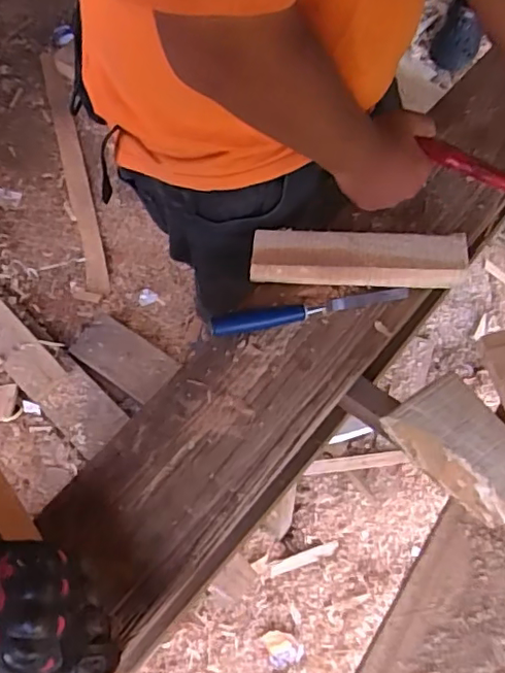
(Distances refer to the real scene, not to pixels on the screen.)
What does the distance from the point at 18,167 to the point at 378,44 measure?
1.247 meters

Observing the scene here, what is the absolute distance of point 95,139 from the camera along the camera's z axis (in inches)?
63.26

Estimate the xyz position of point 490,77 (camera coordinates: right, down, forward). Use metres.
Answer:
(0.312, -0.339, 0.782)

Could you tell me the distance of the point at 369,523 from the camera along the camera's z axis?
4.050ft

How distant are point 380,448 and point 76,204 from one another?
96.3 centimetres

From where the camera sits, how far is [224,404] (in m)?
0.628

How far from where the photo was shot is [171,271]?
56.72 inches

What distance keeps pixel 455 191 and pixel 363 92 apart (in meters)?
0.214

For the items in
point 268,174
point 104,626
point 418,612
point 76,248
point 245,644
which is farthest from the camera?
point 76,248

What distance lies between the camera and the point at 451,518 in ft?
1.867

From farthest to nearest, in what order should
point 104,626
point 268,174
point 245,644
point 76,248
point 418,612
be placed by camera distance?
point 76,248
point 245,644
point 268,174
point 418,612
point 104,626

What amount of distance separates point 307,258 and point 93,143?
1160mm

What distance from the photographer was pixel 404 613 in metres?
0.532

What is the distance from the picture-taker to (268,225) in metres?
0.678

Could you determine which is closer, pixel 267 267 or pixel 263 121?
pixel 263 121

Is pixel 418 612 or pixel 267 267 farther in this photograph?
pixel 267 267

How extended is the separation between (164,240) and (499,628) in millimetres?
1145

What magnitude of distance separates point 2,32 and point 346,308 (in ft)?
5.339

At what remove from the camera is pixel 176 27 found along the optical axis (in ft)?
1.165

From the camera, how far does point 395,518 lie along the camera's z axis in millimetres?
1254

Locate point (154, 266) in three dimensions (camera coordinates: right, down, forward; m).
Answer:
(-0.241, -0.172, 1.441)

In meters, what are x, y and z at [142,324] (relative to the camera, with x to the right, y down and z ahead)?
(-0.256, -0.029, 1.368)
